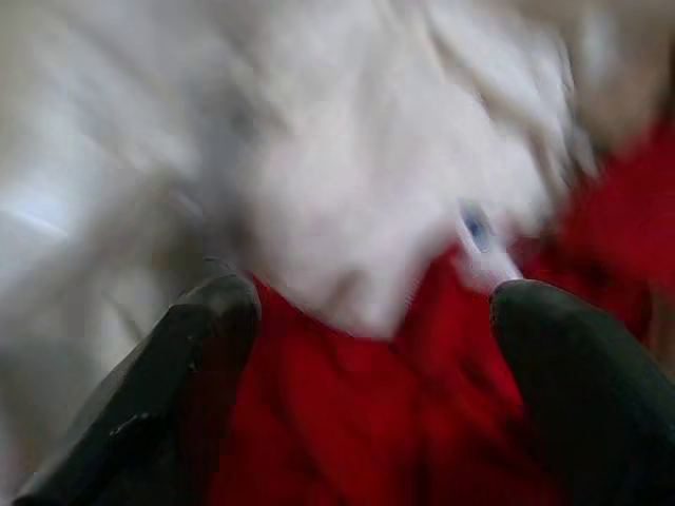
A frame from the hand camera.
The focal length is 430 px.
Operator: In three-dimensional space, how far apart are pixel [595, 109] and the white garment near [348, 210]? Roughly is fine.
Robot: That's roughly 127 millimeters.
Operator: Find the distance between pixel [539, 149] and pixel [619, 337]. Roughly is fine.
Robot: Estimated: 153 millimeters.
Operator: how far pixel [540, 367] from pixel [422, 313]
Roughly is fine.
Robot: Somewhere around 138 millimeters.
Operator: Estimate the real-world distance between pixel [437, 429] and pixel [542, 309]. Roughly is fine.
Robot: approx 153 millimeters
